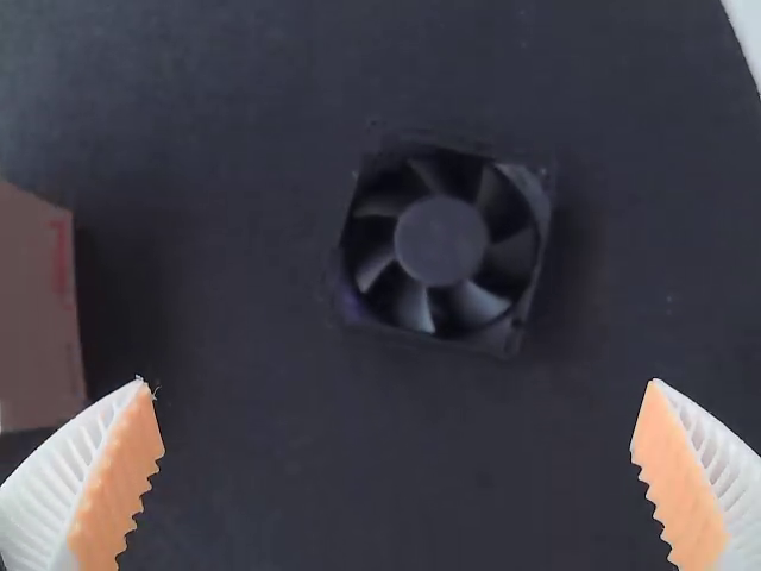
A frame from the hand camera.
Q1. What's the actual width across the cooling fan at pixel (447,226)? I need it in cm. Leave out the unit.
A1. 9.1

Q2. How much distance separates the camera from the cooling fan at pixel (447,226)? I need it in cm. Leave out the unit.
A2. 29.8

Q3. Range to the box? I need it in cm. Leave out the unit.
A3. 28.7

